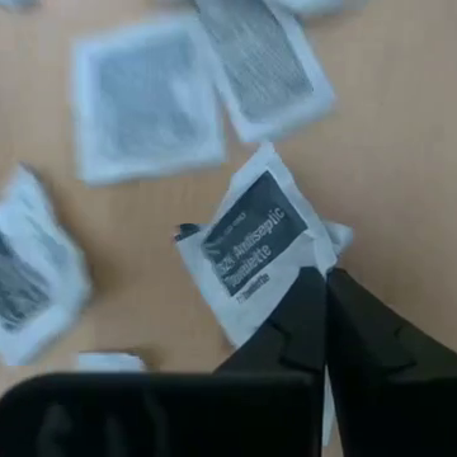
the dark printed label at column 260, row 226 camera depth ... 12.2 cm
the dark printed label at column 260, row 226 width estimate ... 2.1 cm
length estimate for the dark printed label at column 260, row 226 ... 3.1 cm
